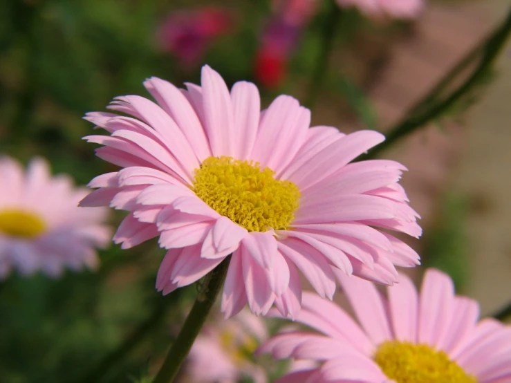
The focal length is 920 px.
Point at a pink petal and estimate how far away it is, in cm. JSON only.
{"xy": [344, 210], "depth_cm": 16.2}
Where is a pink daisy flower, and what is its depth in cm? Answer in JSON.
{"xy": [249, 193], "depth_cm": 17.1}
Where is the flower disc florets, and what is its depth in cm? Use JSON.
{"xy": [246, 193], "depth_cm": 17.0}
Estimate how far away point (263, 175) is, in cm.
17.9
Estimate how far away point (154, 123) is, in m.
0.164
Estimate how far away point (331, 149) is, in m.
0.174
